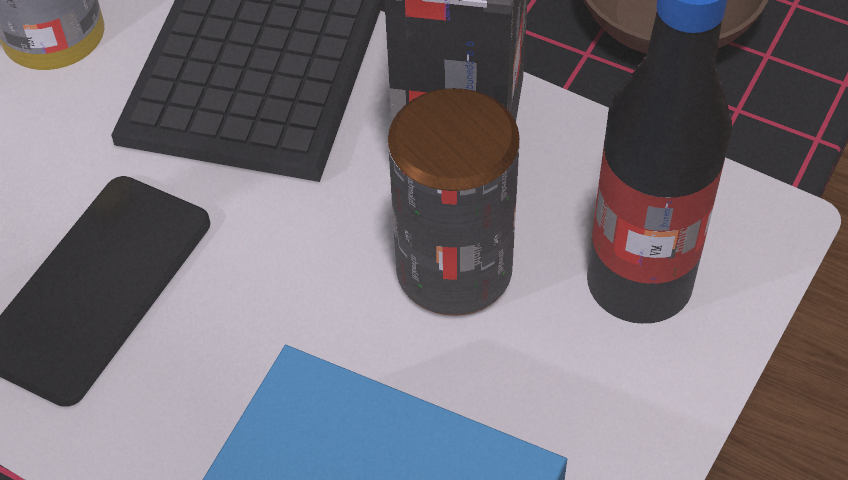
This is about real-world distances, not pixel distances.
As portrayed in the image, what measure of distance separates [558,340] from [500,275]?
49mm

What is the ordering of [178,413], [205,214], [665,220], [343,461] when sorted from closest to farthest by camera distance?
[343,461] < [665,220] < [178,413] < [205,214]

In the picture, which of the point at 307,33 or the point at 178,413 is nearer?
the point at 178,413

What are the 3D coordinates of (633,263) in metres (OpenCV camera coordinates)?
(0.109, 0.012, 0.741)

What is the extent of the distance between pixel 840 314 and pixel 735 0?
965mm

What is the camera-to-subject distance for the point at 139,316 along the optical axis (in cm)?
78.7

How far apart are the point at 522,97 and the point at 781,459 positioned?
932 millimetres

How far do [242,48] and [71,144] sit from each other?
12.1 cm

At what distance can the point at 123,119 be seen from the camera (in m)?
0.860

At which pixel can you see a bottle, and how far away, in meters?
[661,168], 0.674 meters

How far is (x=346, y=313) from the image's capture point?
31.19 inches

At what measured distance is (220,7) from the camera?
90.9cm

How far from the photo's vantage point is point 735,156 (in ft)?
2.797

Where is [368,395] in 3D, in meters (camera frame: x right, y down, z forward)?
(-0.027, 0.075, 0.684)

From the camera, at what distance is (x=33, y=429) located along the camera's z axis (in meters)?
0.754

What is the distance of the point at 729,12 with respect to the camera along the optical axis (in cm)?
90.9

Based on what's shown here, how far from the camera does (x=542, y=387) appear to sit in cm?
76.2

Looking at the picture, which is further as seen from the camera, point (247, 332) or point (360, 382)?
point (247, 332)
